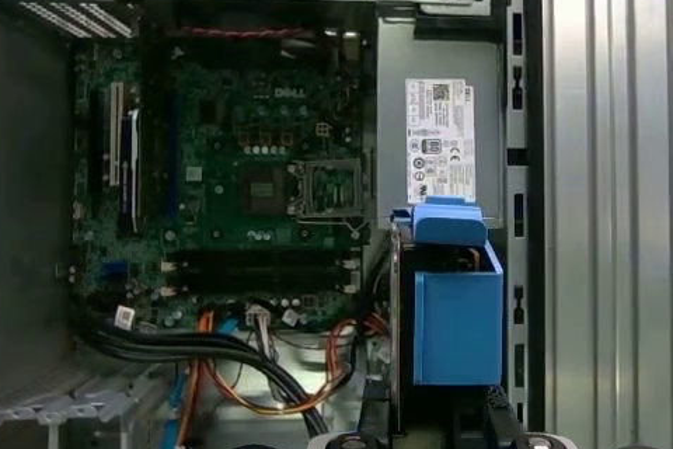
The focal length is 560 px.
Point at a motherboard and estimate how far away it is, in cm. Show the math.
Position in the image: (219, 166)
Endpoints: (74, 177), (363, 180)
Size in the image = √((363 − 74)² + (180 − 177)²) = 289 px
True size ≈ 24.3 cm
Depth = focal length × true size ÷ size in the image = 560 × 24.3 ÷ 289 = 47.1 cm
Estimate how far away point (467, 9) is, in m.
0.337
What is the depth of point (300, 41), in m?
0.372
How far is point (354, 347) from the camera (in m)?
0.454
